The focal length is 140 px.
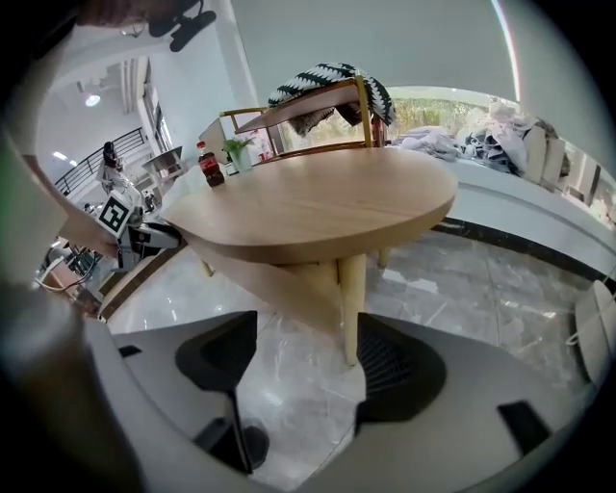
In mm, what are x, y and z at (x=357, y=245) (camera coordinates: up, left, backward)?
(0, -27, -76)

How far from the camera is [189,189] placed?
4.420ft

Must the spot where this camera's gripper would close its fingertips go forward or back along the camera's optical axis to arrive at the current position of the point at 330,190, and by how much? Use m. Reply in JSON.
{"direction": "forward", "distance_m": 0.028}

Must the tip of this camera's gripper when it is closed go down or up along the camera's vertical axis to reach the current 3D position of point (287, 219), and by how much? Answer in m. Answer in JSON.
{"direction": "up", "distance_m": 0.072}

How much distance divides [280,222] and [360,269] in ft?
0.38

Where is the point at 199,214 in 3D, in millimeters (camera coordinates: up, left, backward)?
(47, 164, -191)

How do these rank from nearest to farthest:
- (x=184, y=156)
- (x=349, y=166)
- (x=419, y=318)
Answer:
1. (x=349, y=166)
2. (x=419, y=318)
3. (x=184, y=156)

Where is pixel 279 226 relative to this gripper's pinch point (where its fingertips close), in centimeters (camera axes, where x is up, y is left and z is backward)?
(6.5, 1.2, 0.9)

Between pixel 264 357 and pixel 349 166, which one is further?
pixel 264 357

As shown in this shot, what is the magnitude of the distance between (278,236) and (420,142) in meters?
0.88

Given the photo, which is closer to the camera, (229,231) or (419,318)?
(229,231)

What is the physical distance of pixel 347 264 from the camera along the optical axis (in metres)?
0.16

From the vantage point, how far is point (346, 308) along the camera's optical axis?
0.21m

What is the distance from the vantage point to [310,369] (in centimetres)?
35.8

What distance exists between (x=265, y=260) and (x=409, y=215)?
9.3 cm

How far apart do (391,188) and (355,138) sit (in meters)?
1.25

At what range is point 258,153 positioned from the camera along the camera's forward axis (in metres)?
1.08

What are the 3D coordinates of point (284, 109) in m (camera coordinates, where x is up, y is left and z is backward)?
(0.560, 0.095, -0.470)

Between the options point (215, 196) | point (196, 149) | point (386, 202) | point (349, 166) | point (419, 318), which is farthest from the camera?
point (196, 149)

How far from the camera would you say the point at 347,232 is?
0.08 m

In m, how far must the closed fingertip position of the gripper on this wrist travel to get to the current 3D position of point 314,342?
0.41

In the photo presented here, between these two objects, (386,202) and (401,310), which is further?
(401,310)

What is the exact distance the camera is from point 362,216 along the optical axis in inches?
3.37

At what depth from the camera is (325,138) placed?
3.825 ft

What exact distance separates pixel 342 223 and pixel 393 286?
0.56m

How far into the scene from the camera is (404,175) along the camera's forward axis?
135mm
